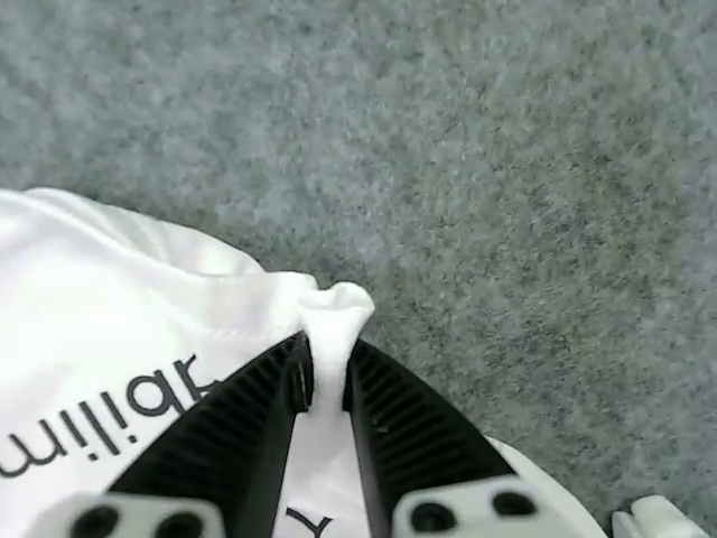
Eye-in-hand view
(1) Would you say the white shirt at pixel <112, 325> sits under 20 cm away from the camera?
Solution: yes
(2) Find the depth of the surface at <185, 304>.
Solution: From where the picture was taken, the surface at <185, 304> is about 13.1 cm away.
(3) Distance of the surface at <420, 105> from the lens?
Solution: The image puts the surface at <420, 105> at a depth of 14.2 cm.
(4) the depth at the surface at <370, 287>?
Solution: The image puts the surface at <370, 287> at a depth of 15.1 cm.
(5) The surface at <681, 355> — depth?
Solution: From the viewpoint of this photo, the surface at <681, 355> is 16.6 cm away.
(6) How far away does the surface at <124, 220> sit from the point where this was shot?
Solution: The distance from the camera to the surface at <124, 220> is 12.8 cm.
